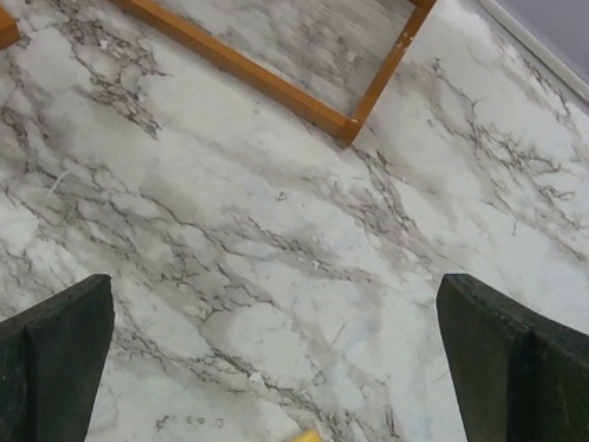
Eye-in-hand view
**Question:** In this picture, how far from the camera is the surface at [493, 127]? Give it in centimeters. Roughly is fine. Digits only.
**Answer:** 48

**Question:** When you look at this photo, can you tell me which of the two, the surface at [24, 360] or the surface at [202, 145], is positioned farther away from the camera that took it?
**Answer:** surface at [202, 145]

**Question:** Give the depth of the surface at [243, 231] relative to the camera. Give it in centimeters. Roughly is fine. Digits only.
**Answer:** 40

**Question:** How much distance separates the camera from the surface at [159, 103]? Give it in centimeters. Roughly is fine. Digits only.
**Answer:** 42

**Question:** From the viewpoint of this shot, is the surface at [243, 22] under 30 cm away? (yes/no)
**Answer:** No

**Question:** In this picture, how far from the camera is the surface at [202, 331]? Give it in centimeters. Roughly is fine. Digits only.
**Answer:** 37

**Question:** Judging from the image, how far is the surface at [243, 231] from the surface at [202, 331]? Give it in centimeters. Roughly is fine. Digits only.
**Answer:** 8

